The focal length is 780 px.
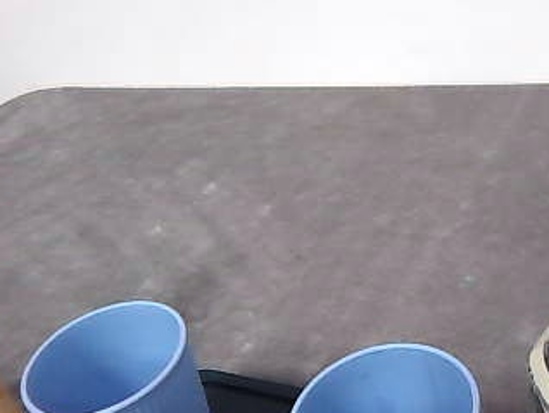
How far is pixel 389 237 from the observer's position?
59.6 centimetres

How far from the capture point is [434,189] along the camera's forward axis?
633 millimetres

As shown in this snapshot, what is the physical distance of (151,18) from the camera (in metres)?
0.902

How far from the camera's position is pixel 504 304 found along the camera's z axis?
0.496 meters

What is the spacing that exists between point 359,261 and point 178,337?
210mm

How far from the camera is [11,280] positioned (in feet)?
2.288

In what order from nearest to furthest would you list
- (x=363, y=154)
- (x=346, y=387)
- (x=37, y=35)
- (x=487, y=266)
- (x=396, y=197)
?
(x=346, y=387) → (x=487, y=266) → (x=396, y=197) → (x=363, y=154) → (x=37, y=35)

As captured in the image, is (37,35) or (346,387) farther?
(37,35)

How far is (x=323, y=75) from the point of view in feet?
2.756

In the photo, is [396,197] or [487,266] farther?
[396,197]

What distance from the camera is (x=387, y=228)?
606mm

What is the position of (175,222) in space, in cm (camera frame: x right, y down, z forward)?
(-8.6, 1.4, 70.3)

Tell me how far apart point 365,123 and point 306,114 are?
76mm

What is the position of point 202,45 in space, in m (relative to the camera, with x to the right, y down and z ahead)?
(-0.075, -0.173, 0.891)

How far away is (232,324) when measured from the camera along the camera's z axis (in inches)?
22.24

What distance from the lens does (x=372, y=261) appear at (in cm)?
57.8

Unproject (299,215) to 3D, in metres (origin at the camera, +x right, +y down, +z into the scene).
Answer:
(0.021, 0.007, 0.658)

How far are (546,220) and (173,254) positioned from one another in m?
0.303

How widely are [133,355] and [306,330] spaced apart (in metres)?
0.139

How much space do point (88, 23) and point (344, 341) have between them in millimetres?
581

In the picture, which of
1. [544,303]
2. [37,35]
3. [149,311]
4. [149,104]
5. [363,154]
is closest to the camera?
[149,311]

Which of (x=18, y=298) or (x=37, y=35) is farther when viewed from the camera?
(x=37, y=35)

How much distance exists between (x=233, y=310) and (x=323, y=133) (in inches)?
9.80
